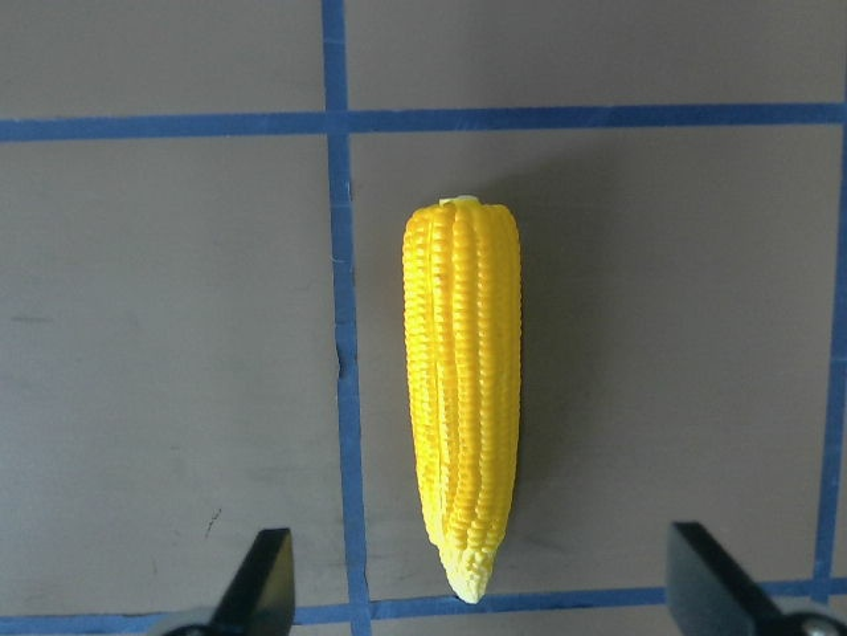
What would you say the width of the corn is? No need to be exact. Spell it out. forty-eight millimetres
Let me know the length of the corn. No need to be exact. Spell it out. one hundred eighty-five millimetres
